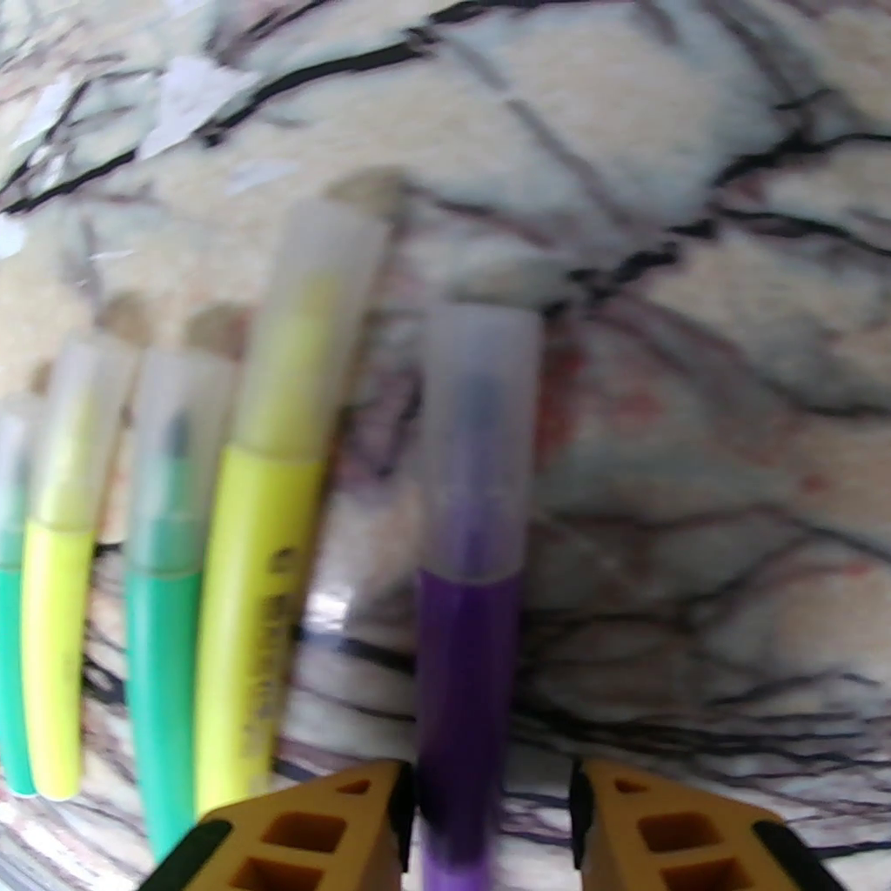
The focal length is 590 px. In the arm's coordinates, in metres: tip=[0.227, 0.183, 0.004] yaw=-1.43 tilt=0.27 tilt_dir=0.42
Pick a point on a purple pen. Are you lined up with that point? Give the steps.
Purple pen: pixel (483, 351)
Going straight down, the gripper lands at: (508, 741)
Offset right in the image ≈ -0.002 m
Offset up in the image ≈ 0.064 m
Image right, in the arm's axes = (cos(yaw), sin(yaw)) = (cos(-1.43), sin(-1.43)) = (0.140, -0.990)
Image up, in the arm's axes = (-sin(yaw), cos(yaw)) = (0.990, 0.140)
Move = offset right × image right + offset up × image up = -0.002 × (0.140, -0.990) + 0.064 × (0.990, 0.140) = (0.063, 0.011) m
Target = tip + move = (0.227, 0.183) + (0.063, 0.011) = (0.290, 0.194) m
Distance to move = √(0.063² + 0.011²) = 0.064 m
Lined up (within 0.02 m)? 0.064 ≥ 0.02, so no
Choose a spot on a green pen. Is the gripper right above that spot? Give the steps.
Green pen: pixel (185, 394)
Going straight down, the gripper lands at: (508, 741)
Offset right in the image ≈ -0.050 m
Offset up in the image ≈ 0.059 m
Image right, in the arm's axes = (cos(yaw), sin(yaw)) = (cos(-1.43), sin(-1.43)) = (0.140, -0.990)
Image up, in the arm's axes = (-sin(yaw), cos(yaw)) = (0.990, 0.140)
Move = offset right × image right + offset up × image up = -0.050 × (0.140, -0.990) + 0.059 × (0.990, 0.140) = (0.051, 0.058) m
Target = tip + move = (0.227, 0.183) + (0.051, 0.058) = (0.278, 0.241) m
Distance to move = √(0.051² + 0.058²) = 0.077 m
Lined up (within 0.02 m)? 0.077 ≥ 0.02, so no
